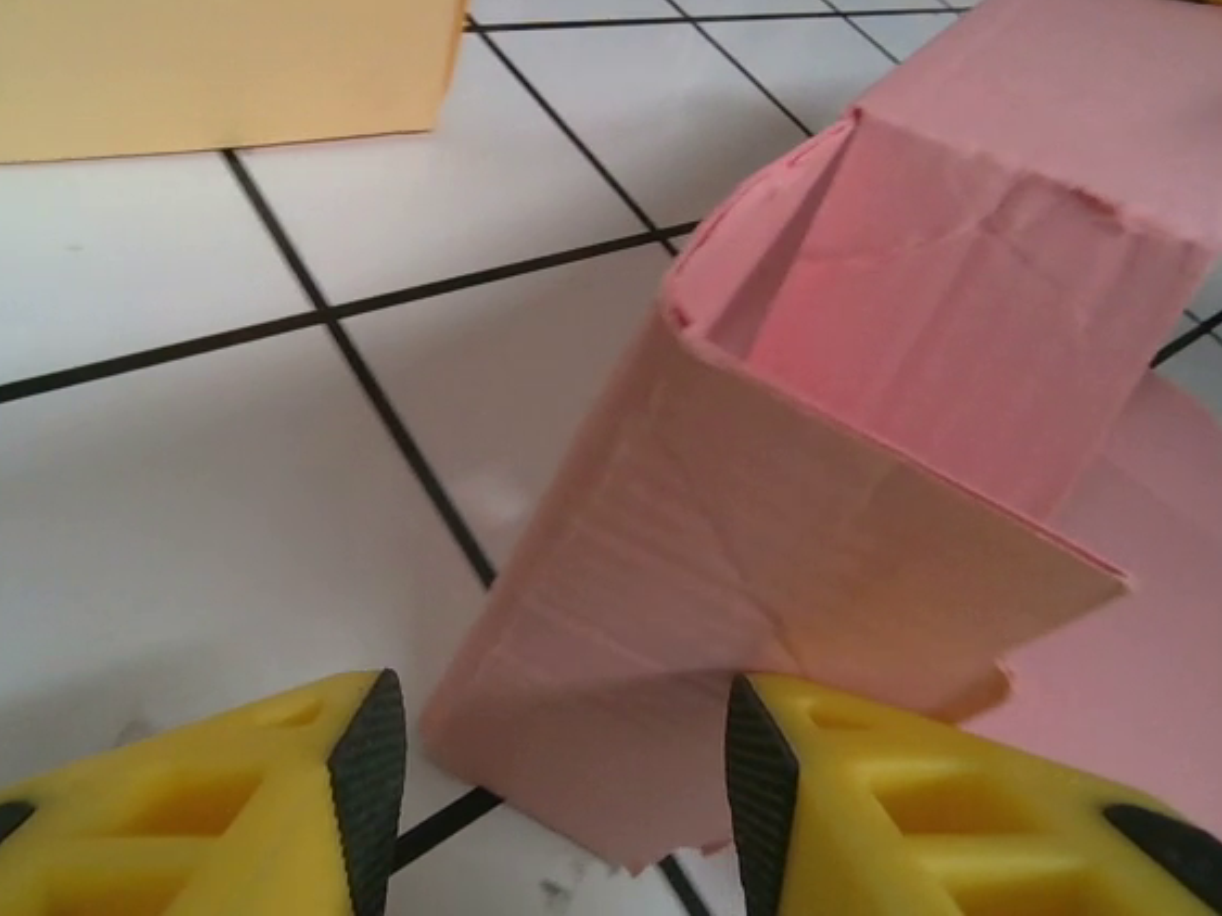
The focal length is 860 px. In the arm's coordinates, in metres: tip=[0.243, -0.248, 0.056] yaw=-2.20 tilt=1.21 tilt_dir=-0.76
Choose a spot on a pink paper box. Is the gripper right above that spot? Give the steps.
Pink paper box: pixel (810, 415)
Going straight down, the gripper lands at: (457, 832)
Gap right in the image: about 0.002 m
Gap up in the image: about 0.005 m
Image right, in the arm's axes = (cos(yaw), sin(yaw)) = (cos(-2.20), sin(-2.20)) = (-0.589, -0.808)
Image up, in the arm's axes = (-sin(yaw), cos(yaw)) = (0.808, -0.589)
Move = gap right * image right + gap up * image up = 0.002 * (-0.589, -0.808) + 0.005 * (0.808, -0.589) = (0.003, -0.005) m
New position = tip + move = (0.243, -0.248) + (0.003, -0.005) = (0.246, -0.253) m
Length of the move = sqrt(0.003^2 + (-0.005)^2) = 0.006 m
Lined up (within 0.02 m)? 0.006 < 0.02, so yes
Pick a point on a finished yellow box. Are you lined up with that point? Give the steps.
Finished yellow box: pixel (59, 16)
Going straight down, the gripper lands at: (457, 832)
Gap right in the image: about -0.098 m
Gap up in the image: about 0.128 m
Image right, in the arm's axes = (cos(yaw), sin(yaw)) = (cos(-2.20), sin(-2.20)) = (-0.589, -0.808)
Image up, in the arm's axes = (-sin(yaw), cos(yaw)) = (0.808, -0.589)
Move = gap right * image right + gap up * image up = -0.098 * (-0.589, -0.808) + 0.128 * (0.808, -0.589) = (0.161, 0.004) m
New position = tip + move = (0.243, -0.248) + (0.161, 0.004) = (0.404, -0.244) m
Length of the move = sqrt(0.161^2 + 0.004^2) = 0.161 m
Lined up (within 0.02 m)? 0.161 >= 0.02, so no
